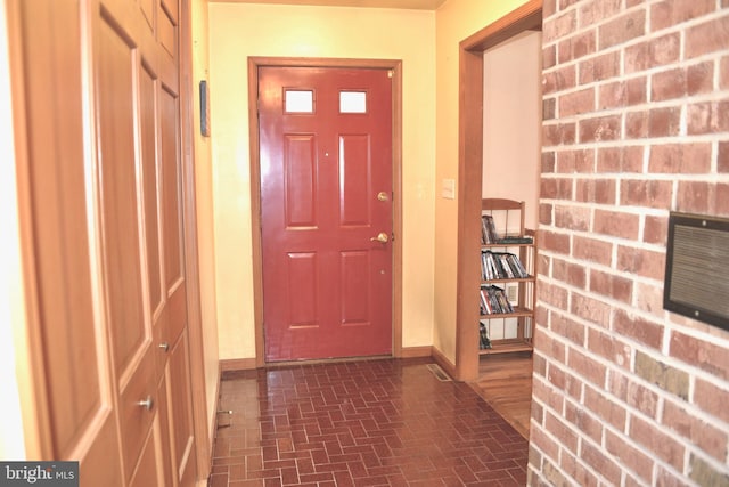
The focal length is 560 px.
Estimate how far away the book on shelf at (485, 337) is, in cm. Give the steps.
Edges: (482, 321), (483, 349)
Physical span ≈ 21.9 cm
Span in the image = √((483 − 482)² + (349 − 321)²) = 28 px
Depth = focal length × physical span ÷ span in the image = 560 × 21.9 ÷ 28 = 438.0 cm
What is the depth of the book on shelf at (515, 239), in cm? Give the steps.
Edges: (496, 240), (533, 240)
Physical span ≈ 29.0 cm
Span in the image = 533 − 496 = 37 px
Depth = focal length × physical span ÷ span in the image = 560 × 29.0 ÷ 37 = 438.9 cm
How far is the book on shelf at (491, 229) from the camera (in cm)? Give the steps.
Edges: (489, 214), (490, 244)
Physical span ≈ 22.4 cm
Span in the image = √((490 − 489)² + (244 − 214)²) = 30 px
Depth = focal length × physical span ÷ span in the image = 560 × 22.4 ÷ 30 = 418.1 cm
